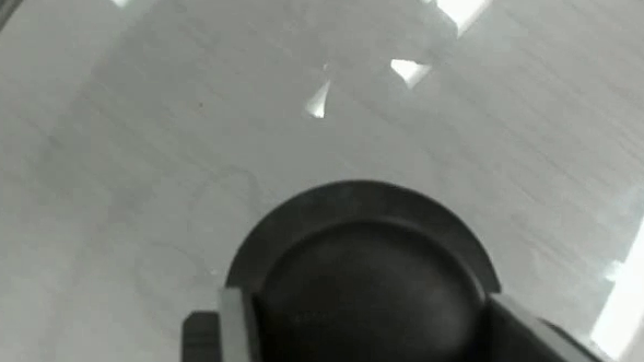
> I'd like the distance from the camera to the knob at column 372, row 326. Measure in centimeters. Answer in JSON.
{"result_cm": 15.7}
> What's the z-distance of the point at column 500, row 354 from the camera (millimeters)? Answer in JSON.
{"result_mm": 159}
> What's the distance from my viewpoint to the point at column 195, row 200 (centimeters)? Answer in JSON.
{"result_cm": 38.8}
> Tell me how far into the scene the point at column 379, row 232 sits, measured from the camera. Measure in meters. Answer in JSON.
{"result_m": 0.162}
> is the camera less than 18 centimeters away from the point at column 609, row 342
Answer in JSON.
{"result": false}
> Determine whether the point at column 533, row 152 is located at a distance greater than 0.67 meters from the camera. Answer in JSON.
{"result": false}
